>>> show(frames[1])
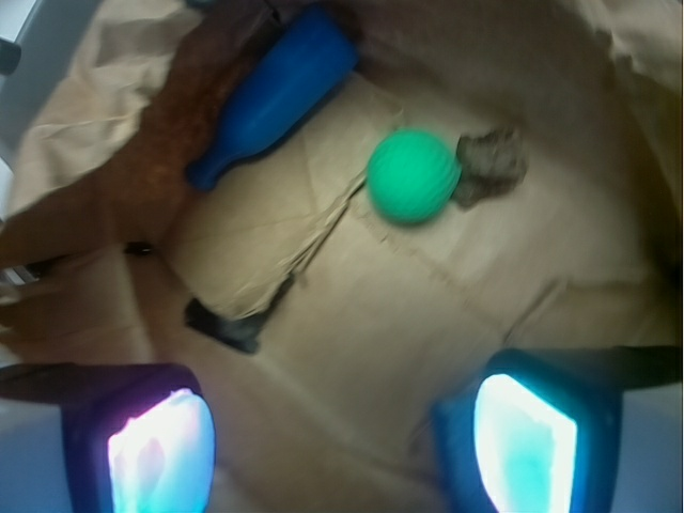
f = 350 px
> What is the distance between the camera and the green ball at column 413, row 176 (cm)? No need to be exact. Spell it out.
fourteen centimetres
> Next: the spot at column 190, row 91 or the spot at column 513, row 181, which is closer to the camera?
the spot at column 513, row 181
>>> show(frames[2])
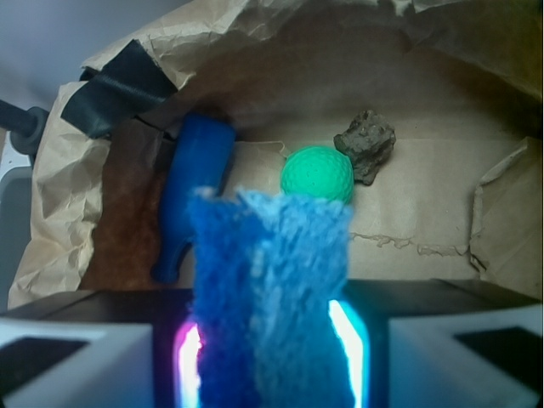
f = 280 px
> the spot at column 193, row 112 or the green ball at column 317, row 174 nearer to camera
the green ball at column 317, row 174
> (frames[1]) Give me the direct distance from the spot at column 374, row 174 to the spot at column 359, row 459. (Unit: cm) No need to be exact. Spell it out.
fifteen centimetres
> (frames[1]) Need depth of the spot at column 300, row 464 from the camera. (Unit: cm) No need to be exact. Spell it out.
nineteen centimetres
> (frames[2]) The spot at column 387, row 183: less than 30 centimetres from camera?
yes
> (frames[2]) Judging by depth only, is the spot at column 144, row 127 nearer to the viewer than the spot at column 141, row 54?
no
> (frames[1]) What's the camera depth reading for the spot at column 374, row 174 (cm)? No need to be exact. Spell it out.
fifteen centimetres
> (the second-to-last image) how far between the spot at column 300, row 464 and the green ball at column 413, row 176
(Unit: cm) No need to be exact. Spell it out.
sixteen centimetres
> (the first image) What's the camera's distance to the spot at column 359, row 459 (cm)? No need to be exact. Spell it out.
nineteen centimetres
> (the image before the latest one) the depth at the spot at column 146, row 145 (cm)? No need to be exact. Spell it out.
nineteen centimetres
